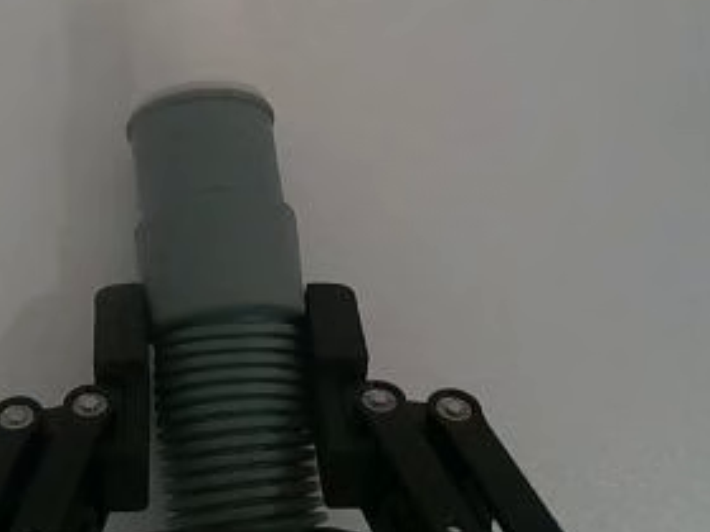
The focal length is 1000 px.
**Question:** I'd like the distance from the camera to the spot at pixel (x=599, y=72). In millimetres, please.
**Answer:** Around 208 mm.

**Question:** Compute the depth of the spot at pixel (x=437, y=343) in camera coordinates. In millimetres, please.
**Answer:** The camera is 181 mm from the spot at pixel (x=437, y=343).

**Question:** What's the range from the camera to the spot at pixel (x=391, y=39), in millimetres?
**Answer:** Around 200 mm.

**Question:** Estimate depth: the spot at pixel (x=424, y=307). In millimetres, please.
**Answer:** About 183 mm from the camera.

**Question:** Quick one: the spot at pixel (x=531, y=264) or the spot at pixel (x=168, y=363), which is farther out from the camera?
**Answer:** The farther one is the spot at pixel (x=531, y=264).

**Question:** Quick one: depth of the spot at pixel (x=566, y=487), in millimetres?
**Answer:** Its depth is about 178 mm.

